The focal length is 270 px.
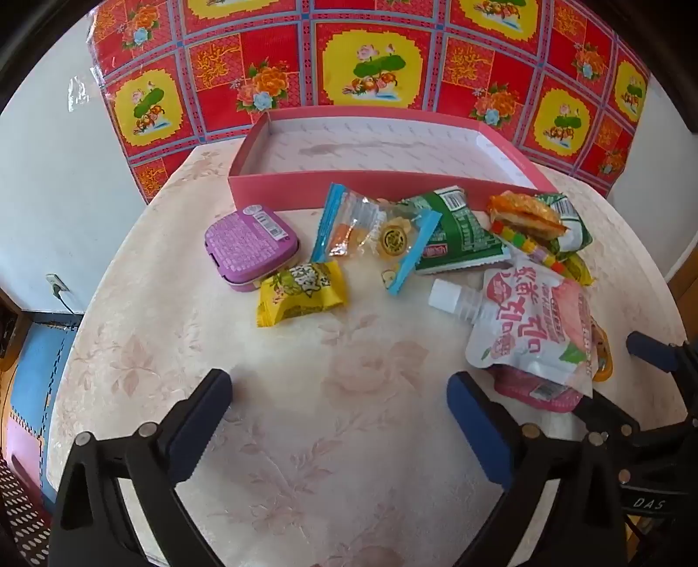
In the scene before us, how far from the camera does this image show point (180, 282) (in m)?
0.143

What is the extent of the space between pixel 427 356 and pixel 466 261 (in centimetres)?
5.9

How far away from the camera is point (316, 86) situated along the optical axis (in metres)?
0.234

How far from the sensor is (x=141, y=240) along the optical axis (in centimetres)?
16.4

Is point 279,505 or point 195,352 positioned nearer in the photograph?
point 279,505

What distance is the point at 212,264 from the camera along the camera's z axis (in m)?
0.152

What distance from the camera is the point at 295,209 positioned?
0.181m

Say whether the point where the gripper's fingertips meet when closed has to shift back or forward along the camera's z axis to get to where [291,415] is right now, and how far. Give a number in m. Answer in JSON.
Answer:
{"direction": "back", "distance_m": 0.026}

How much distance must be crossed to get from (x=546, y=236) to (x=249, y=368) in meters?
0.170

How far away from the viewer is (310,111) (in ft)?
0.838

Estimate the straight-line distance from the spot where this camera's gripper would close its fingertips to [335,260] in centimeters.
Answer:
5.8

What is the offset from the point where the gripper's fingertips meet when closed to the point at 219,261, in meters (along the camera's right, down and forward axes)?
(-0.064, -0.054, 0.004)

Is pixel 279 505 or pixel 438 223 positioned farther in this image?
pixel 438 223

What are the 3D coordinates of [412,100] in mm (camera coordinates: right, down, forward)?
(89, -236, 247)

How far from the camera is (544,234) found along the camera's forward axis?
0.111 metres

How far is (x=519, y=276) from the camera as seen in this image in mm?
116

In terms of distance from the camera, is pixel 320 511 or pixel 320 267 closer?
pixel 320 511

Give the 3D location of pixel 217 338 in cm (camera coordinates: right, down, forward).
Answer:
(-6.1, 2.1, 12.4)

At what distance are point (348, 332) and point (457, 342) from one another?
0.181 feet

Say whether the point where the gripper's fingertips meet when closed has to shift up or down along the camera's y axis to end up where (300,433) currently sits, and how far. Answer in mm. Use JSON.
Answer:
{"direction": "down", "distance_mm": 21}

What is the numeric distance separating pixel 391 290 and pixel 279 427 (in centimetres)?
8.2

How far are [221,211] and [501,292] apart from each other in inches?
7.70

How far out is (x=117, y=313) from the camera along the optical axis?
0.125 meters

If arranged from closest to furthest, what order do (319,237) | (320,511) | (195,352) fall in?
(320,511)
(195,352)
(319,237)

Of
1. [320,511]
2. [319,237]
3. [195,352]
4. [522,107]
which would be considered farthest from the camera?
[522,107]

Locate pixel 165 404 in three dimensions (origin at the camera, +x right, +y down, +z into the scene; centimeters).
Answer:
(-8.3, 5.1, 10.1)

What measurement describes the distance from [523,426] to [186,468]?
108 mm
